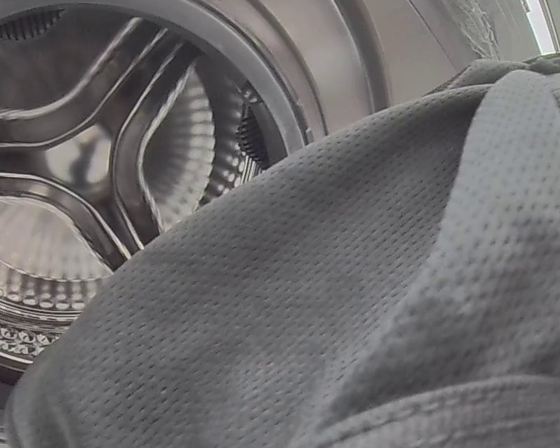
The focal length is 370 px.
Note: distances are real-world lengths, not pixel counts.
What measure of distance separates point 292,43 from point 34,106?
340mm

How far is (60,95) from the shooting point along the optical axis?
1.365ft

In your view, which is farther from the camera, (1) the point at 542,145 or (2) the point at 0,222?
(2) the point at 0,222

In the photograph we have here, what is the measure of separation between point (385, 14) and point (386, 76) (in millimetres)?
46

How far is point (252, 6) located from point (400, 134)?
18.3 centimetres

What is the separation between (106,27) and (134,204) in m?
0.233

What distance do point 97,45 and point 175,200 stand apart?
0.784ft

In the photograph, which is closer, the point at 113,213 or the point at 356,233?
the point at 356,233

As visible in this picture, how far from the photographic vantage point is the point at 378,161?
0.260 feet

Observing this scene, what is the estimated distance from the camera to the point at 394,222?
7.6 centimetres

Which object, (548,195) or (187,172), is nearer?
(548,195)

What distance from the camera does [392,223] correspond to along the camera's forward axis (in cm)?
7.6

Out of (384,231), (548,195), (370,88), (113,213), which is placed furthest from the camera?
(113,213)

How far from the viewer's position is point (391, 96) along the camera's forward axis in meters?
0.281

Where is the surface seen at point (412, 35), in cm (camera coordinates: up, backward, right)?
(14.8, -26.4, 9.5)

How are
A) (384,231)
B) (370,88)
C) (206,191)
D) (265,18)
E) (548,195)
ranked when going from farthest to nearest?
1. (206,191)
2. (370,88)
3. (265,18)
4. (384,231)
5. (548,195)

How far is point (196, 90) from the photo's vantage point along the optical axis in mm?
519

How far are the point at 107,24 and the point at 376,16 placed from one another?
34.5cm

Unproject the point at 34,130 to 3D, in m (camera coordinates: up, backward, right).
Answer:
(0.127, -0.412, -0.295)

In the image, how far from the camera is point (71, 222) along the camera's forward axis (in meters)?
0.475

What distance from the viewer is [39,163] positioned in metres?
0.431

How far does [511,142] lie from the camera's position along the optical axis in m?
0.063

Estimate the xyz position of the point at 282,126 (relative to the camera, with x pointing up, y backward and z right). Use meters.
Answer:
(0.066, -0.253, 0.001)
